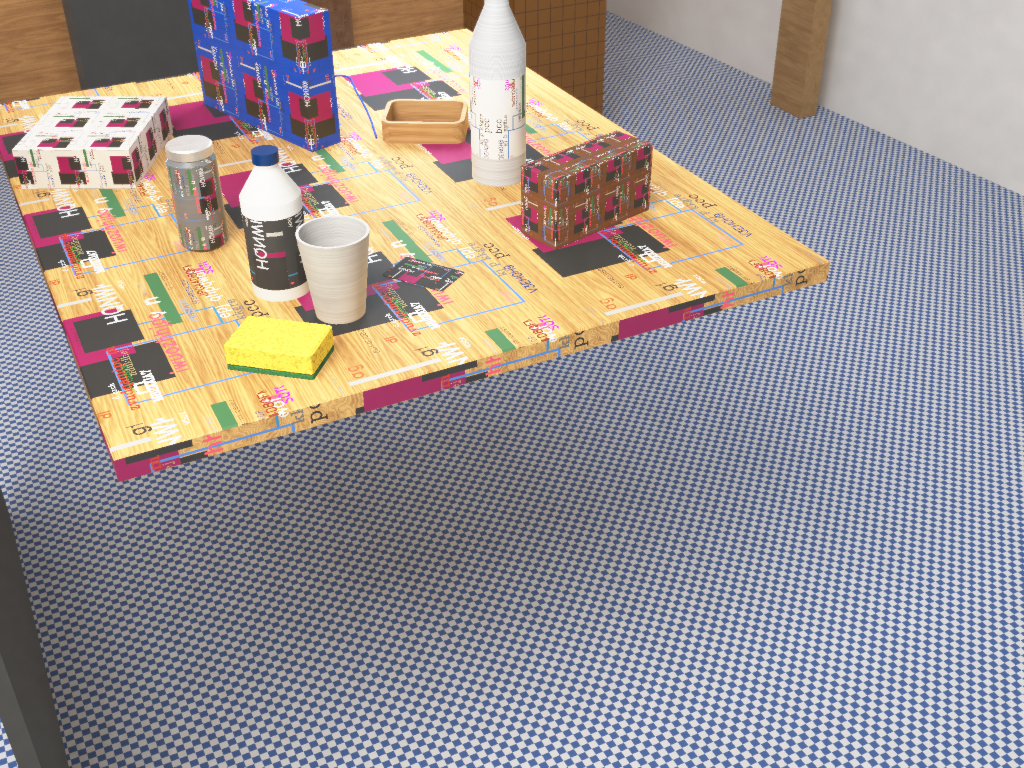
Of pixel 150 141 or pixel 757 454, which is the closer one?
pixel 150 141

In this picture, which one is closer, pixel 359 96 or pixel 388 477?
pixel 359 96

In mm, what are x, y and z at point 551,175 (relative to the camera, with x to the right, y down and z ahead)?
(48, -253, 1431)

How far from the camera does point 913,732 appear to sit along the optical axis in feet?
6.085

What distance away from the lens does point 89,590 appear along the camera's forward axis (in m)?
2.134

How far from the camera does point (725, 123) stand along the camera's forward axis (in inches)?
156.54

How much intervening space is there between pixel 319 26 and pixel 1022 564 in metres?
1.559

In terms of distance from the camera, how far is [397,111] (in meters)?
1.824

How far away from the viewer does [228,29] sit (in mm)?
1757

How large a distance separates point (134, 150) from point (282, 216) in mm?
429

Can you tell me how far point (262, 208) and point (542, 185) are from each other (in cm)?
34.6

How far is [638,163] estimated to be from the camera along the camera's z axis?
150.6 centimetres

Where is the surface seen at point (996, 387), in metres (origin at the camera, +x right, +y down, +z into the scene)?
(1.090, 0.008, 2.652)

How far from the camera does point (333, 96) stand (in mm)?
1718

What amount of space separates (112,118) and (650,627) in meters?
1.198

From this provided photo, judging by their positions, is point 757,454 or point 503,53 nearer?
point 503,53

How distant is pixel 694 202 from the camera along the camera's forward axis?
158.0 cm
